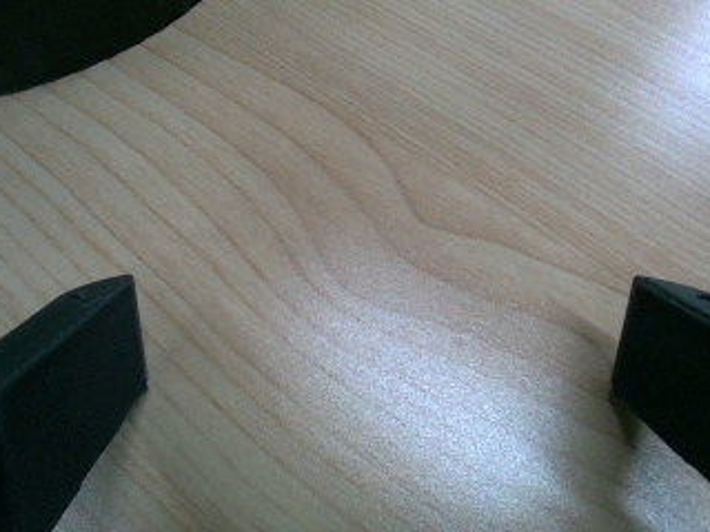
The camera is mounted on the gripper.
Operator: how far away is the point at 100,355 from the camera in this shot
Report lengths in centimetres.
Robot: Somewhere near 6.9 cm.
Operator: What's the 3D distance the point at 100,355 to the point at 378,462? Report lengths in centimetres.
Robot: Approximately 5.3 cm.
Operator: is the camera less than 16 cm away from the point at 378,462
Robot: yes
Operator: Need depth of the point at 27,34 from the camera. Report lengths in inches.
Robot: The depth is 4.6 in.
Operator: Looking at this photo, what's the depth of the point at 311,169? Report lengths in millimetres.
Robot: The point at 311,169 sits about 120 mm away.
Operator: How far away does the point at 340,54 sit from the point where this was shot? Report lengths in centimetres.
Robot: Roughly 13.7 cm from the viewpoint.
